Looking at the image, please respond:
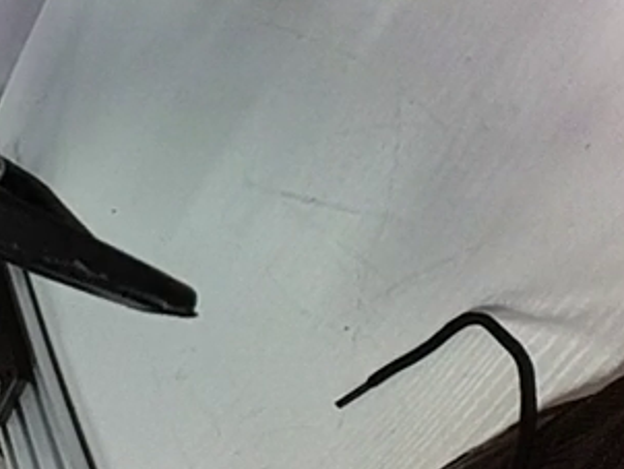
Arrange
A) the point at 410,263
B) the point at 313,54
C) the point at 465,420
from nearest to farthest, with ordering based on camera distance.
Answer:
the point at 465,420 < the point at 410,263 < the point at 313,54

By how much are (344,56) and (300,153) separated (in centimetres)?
4.4

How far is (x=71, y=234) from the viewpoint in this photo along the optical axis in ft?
0.33

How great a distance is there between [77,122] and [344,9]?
0.24 m

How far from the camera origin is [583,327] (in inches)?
7.89

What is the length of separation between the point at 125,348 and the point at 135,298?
0.940 ft

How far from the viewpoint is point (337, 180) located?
0.912 ft

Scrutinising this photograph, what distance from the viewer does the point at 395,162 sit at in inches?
10.17

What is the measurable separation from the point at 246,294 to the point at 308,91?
91mm

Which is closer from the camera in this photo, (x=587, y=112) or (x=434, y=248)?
(x=587, y=112)

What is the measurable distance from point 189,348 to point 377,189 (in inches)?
5.07

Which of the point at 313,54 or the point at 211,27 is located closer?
the point at 313,54

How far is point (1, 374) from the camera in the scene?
1.454ft

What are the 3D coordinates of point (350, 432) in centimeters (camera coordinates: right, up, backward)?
(1.5, -7.4, -25.8)

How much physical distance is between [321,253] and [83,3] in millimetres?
306

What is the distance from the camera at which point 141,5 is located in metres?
0.41

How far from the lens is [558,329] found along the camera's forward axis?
20.6 cm

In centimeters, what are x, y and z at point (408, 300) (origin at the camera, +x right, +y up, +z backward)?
(3.4, -2.3, -24.7)

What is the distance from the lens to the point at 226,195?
1.073 feet

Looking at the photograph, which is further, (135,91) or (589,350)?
(135,91)

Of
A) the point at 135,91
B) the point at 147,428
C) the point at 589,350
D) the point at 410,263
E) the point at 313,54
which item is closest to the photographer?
the point at 589,350

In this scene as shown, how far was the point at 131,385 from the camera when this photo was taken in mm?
364

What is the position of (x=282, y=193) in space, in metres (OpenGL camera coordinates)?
(-0.013, 0.017, -0.299)
